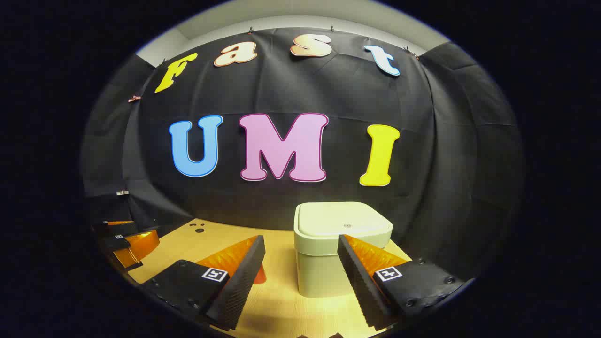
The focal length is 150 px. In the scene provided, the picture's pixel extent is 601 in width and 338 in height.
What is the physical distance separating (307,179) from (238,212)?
1.331 feet

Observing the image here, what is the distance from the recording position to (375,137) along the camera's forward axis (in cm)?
55.5

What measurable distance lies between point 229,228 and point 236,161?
443 millimetres

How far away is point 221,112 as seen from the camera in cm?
53.2

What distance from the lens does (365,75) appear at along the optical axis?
1.596 ft

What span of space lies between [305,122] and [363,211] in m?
0.415

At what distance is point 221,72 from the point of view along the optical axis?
0.467m

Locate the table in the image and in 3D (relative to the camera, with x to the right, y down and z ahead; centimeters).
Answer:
(211, 240), at (-43.8, 37.0, 57.5)

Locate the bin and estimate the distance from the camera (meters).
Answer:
[324, 268], 0.237 meters

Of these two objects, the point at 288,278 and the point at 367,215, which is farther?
the point at 288,278

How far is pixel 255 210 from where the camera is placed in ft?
2.237

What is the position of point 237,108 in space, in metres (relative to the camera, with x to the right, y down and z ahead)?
(-0.263, -0.310, 0.532)

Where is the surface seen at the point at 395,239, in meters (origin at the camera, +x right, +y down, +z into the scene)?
(0.579, 0.458, 0.701)

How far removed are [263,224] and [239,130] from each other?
53.0cm

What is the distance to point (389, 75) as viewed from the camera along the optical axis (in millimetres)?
475

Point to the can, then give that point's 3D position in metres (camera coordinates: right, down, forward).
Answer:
(261,275), at (-0.118, 0.347, 0.340)

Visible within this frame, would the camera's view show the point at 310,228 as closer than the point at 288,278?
Yes

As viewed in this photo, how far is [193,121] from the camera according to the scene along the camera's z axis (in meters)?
0.523

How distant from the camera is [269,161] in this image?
1.948 feet
